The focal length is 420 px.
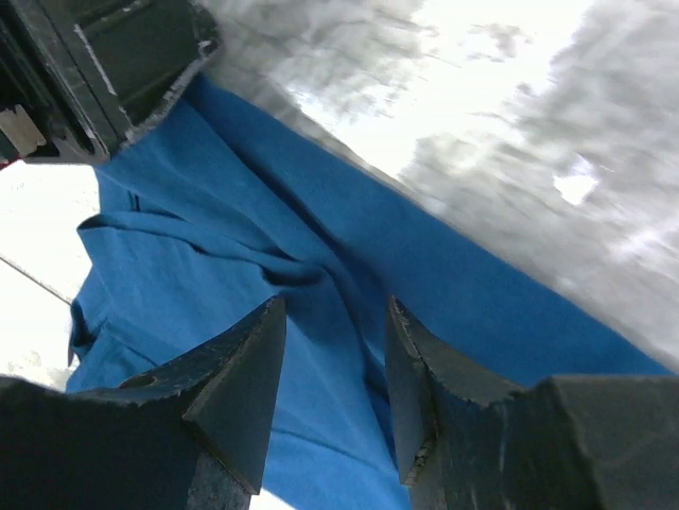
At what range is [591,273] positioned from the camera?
0.468 feet

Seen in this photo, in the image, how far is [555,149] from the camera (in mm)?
131

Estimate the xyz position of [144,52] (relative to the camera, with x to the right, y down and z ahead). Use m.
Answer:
(-0.057, -0.057, 0.117)

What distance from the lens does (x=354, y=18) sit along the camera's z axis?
136 mm

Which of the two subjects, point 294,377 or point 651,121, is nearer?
point 651,121

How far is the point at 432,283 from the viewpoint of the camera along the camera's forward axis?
0.520 feet

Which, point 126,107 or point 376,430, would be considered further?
point 376,430

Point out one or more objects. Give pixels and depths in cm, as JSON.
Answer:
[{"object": "shirt", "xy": [213, 191], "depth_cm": 16.1}]

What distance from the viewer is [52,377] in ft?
1.104

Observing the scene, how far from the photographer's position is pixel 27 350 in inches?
13.10

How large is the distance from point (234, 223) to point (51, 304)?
0.199m

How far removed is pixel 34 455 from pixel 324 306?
131mm

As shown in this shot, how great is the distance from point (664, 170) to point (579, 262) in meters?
0.037

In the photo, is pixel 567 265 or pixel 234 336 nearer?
pixel 234 336

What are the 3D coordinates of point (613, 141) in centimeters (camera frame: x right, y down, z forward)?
(8.0, -3.3, 12.4)

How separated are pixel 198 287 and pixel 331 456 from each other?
11.6cm

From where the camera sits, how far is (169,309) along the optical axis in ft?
0.674

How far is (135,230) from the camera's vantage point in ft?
0.662
